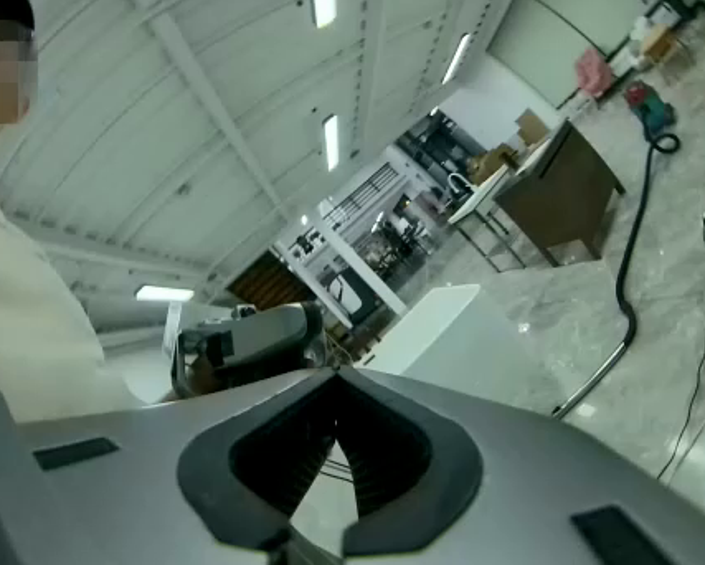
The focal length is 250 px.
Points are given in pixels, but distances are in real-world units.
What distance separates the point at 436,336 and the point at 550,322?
0.805 m

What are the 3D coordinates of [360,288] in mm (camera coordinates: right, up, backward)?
(159, -114, -4820)

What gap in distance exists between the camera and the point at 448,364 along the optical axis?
45.68 inches

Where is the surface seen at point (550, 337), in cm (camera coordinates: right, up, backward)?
(112.7, -34.2, -125.0)

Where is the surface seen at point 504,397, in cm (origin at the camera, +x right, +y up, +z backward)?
(77.3, -60.0, -116.0)

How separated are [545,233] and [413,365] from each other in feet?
4.467

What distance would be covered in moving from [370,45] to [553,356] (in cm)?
350.0

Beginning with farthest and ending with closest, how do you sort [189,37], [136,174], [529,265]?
[529,265], [136,174], [189,37]

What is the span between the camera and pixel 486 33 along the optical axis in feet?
11.218

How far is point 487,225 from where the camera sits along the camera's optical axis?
2.113 metres

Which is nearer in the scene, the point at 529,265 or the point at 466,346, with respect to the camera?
the point at 466,346

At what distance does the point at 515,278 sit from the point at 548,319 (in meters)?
0.857

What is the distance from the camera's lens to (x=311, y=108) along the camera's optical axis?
267.0 centimetres

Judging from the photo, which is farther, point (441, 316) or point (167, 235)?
point (167, 235)

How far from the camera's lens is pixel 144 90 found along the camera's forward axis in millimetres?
1039

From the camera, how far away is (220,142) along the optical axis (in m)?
1.980

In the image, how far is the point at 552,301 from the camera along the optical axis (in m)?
1.449

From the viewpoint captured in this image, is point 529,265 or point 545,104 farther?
point 545,104

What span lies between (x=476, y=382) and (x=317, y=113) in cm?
339.9

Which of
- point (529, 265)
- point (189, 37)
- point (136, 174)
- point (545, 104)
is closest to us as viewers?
point (189, 37)

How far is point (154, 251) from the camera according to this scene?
247.2cm

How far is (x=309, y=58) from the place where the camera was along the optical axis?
6.359 feet

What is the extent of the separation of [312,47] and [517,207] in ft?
7.821
